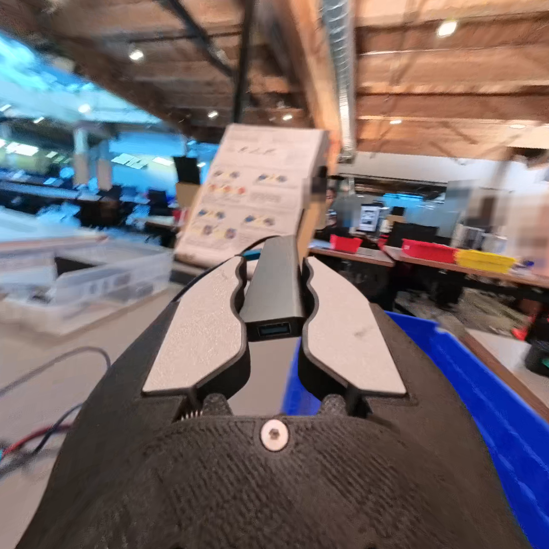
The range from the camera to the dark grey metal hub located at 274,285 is eleven centimetres.
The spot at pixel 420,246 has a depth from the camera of one hundred sixty-one centimetres.
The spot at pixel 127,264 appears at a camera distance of forty-six centimetres.
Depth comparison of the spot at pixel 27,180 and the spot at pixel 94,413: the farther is the spot at pixel 27,180.
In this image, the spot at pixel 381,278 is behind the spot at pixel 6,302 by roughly one hundred forty-seven centimetres.
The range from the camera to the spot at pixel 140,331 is forty-one centimetres.
